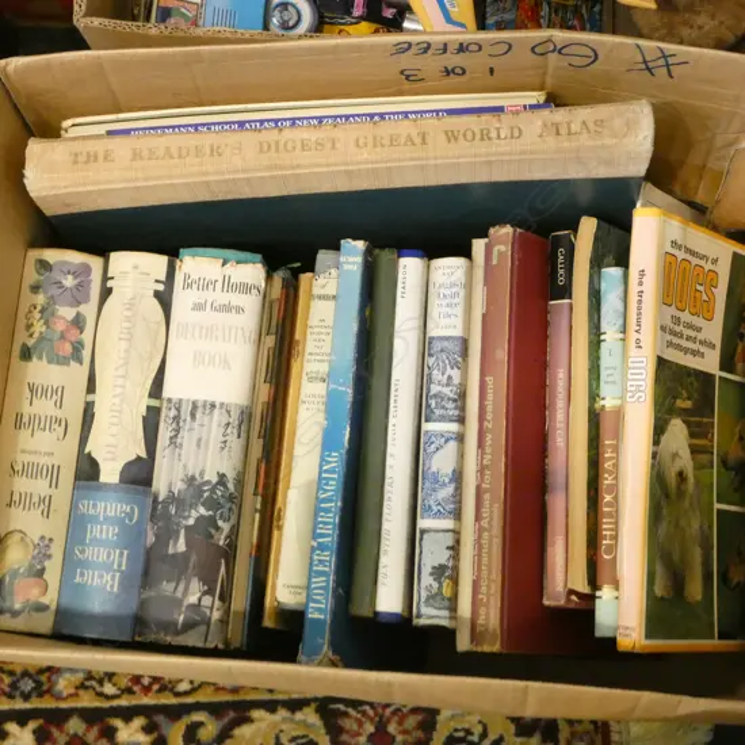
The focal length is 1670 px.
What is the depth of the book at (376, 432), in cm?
118.4
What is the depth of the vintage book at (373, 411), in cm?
118.4
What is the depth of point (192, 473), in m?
1.150
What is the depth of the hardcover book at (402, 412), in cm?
118.5
